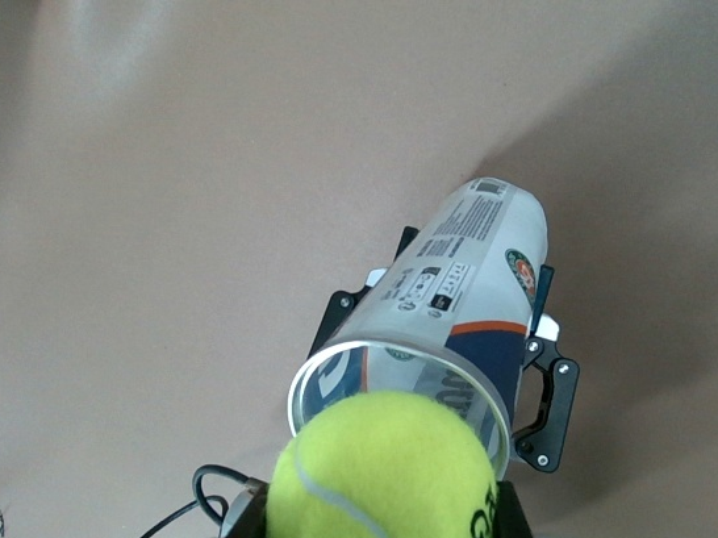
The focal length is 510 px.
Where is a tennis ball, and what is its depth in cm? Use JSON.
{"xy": [380, 513], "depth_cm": 11.6}
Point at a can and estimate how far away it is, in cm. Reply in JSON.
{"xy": [441, 328], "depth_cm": 16.8}
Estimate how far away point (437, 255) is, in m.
0.207
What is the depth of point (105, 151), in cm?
40.2
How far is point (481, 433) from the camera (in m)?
0.174
